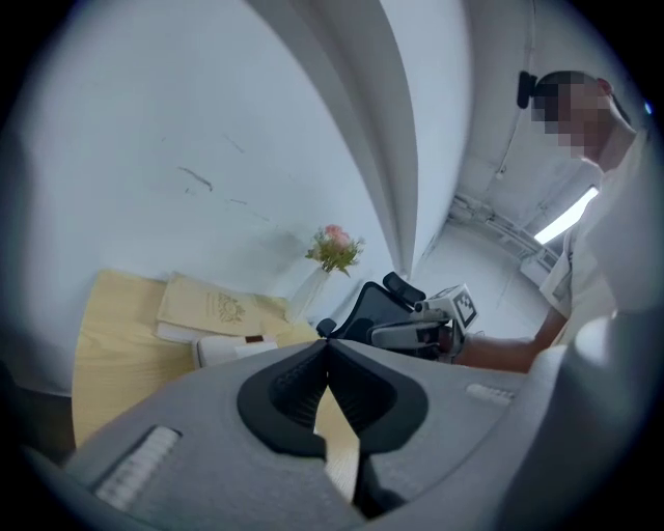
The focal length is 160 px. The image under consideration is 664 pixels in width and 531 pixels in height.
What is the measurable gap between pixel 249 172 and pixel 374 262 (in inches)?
42.15

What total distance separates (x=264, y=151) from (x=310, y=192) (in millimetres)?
187

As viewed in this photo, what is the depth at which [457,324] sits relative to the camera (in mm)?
185

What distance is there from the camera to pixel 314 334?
54.9 centimetres

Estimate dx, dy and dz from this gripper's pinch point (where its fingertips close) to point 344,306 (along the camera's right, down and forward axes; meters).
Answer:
(0.112, 0.304, 1.158)

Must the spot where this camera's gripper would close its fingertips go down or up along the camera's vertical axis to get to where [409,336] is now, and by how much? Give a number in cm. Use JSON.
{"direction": "down", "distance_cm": 4.6}

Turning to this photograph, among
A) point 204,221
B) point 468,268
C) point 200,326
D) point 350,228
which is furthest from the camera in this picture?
point 468,268

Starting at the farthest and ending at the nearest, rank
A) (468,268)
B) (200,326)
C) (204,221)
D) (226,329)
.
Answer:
(468,268), (204,221), (226,329), (200,326)

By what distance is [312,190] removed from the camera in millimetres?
464

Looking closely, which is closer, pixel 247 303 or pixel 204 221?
pixel 204 221

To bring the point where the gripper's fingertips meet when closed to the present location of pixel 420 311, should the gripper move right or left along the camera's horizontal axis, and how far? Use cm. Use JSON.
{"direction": "right", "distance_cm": 15.1}

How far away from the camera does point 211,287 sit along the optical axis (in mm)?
328

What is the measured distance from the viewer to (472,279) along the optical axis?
2412mm

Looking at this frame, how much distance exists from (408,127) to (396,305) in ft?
3.617

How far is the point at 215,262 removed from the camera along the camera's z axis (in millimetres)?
357

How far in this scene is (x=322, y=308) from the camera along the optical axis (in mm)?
982

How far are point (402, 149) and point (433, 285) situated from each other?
301.3 centimetres

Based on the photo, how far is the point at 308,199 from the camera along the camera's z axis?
1.548 feet

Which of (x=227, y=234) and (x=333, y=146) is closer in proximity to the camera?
(x=227, y=234)

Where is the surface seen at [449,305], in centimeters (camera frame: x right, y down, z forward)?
(17.8, 6.3, 19.7)

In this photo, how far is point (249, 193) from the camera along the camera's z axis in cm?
33.7

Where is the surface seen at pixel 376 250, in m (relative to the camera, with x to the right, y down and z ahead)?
(0.333, -0.095, 1.117)

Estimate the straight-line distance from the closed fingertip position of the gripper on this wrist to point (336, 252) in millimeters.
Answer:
341

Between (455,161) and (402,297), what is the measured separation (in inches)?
54.54

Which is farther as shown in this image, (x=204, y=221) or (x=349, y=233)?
(x=349, y=233)

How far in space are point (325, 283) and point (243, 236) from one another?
275 mm

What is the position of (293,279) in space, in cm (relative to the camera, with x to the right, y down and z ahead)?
(-15.1, 6.5, 62.1)
